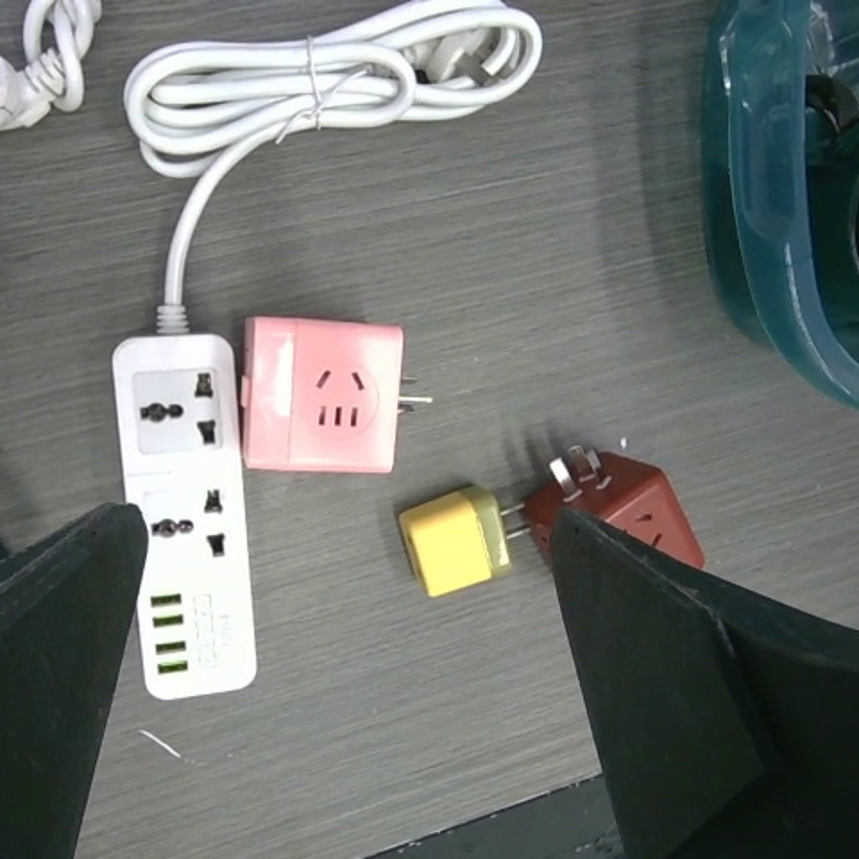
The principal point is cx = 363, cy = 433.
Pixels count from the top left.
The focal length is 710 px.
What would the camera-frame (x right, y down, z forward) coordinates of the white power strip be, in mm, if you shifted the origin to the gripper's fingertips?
(-71, 18, 148)
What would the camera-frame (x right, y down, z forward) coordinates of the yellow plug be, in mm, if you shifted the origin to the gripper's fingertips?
(46, 32, 182)
